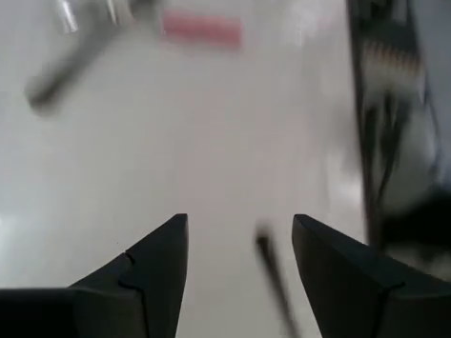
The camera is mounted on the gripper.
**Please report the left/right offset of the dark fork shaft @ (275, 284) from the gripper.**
Looks like 57 millimeters to the right.

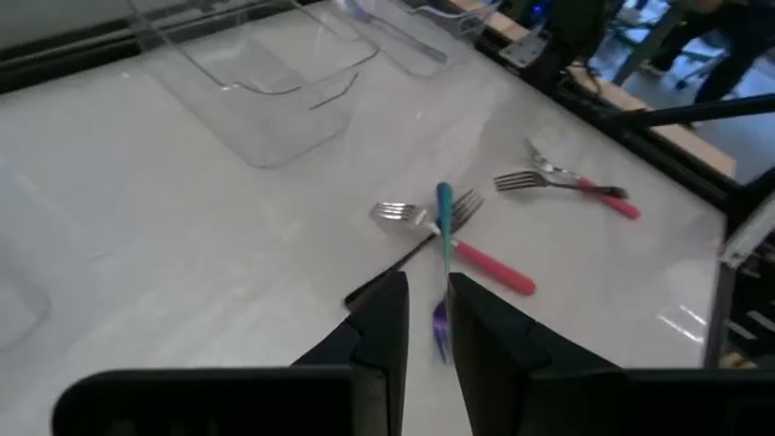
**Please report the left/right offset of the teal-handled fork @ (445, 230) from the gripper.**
Looks like 47 millimeters to the right.

